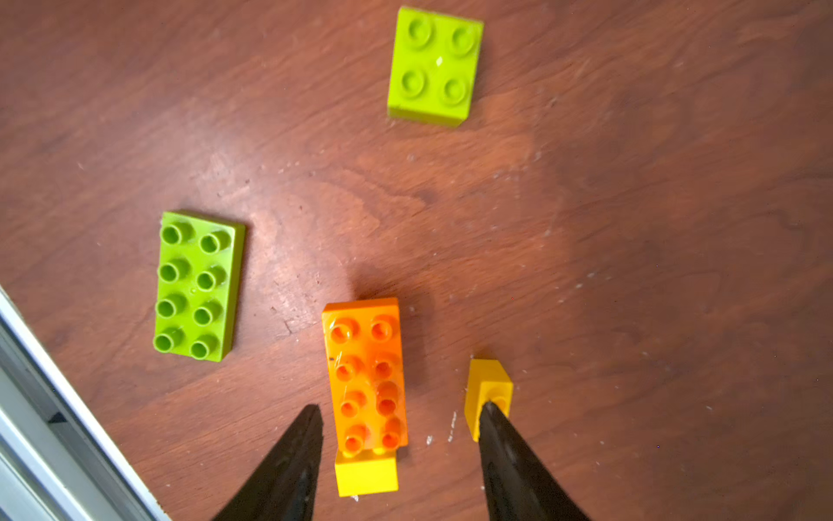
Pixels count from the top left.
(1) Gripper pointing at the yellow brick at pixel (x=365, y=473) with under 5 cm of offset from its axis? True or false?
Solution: false
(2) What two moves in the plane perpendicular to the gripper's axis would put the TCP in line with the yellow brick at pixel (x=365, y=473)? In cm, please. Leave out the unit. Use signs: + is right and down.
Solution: -1.9, 7.3
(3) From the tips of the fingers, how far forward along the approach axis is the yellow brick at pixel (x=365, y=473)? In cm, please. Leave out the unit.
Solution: 2.5
